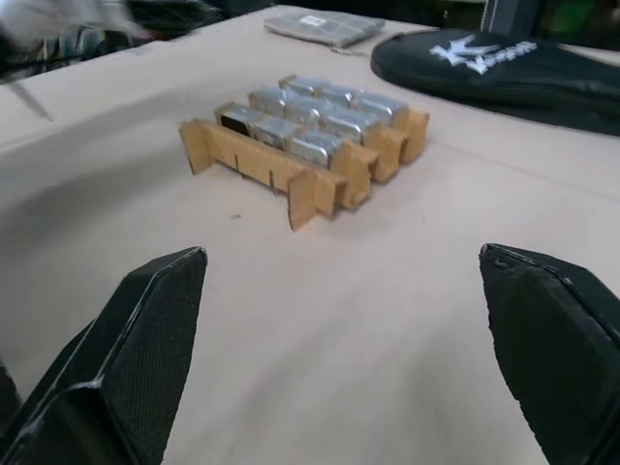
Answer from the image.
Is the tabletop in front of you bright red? No, it's pale.
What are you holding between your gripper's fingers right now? Nothing
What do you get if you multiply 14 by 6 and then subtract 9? You get 75, because 14 times 6 is 84 and 84 minus 9 is 75.
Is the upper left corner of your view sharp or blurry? The upper left corner is blurry.
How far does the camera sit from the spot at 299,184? 28.4 cm
